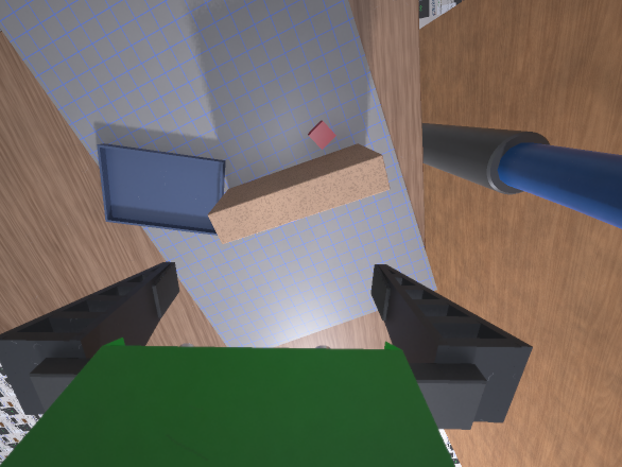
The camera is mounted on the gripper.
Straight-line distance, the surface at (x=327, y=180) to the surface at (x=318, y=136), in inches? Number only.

3.7

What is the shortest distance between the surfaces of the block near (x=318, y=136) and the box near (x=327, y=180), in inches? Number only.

0.5

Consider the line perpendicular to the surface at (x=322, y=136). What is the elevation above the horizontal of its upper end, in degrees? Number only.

90

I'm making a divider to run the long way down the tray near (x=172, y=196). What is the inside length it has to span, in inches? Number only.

6.6

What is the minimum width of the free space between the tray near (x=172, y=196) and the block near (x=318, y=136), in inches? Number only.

4.9

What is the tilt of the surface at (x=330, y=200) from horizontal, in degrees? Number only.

0

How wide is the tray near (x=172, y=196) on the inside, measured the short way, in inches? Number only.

4.3

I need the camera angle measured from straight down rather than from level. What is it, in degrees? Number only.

25

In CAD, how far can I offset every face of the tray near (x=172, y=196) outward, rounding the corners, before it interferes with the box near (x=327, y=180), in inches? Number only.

0.3

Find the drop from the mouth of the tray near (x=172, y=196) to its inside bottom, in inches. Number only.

0.5

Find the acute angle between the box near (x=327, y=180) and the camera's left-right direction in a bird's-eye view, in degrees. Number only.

18

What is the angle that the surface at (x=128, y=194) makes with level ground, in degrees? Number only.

0

